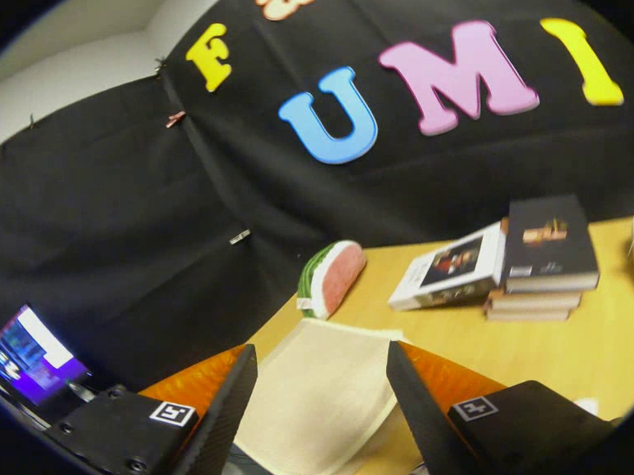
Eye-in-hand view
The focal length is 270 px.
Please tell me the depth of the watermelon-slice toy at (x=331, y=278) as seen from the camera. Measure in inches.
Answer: 26.5 inches
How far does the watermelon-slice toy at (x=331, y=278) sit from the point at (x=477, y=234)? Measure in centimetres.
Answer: 37.5 centimetres
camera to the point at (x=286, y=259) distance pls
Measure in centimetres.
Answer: 114.5 centimetres
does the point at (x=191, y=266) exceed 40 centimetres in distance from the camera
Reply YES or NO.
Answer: YES
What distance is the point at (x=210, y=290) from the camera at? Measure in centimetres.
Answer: 107.9 centimetres
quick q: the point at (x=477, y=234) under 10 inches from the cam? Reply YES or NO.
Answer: NO
